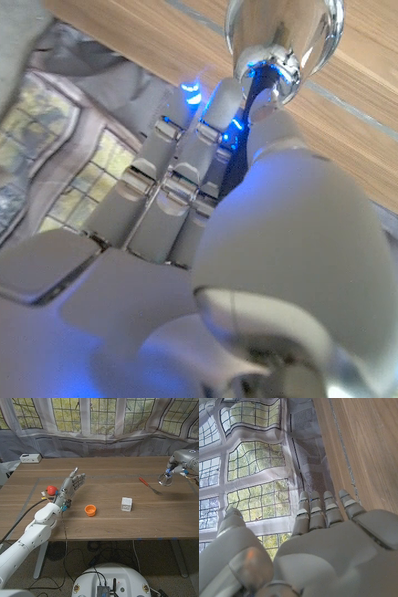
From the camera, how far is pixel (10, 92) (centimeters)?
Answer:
roughly 60.0 centimeters
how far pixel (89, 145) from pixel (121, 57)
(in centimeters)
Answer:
roughly 23.2 centimeters
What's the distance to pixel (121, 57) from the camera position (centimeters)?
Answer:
roughly 64.6 centimeters
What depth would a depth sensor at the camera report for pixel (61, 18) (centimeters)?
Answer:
roughly 60.4 centimeters
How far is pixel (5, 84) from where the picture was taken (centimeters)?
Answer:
roughly 58.9 centimeters
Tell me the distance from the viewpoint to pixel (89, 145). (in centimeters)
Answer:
roughly 59.3 centimeters
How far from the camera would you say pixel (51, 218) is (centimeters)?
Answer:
roughly 52.3 centimeters
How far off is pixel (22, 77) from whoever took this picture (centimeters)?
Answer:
roughly 59.3 centimeters
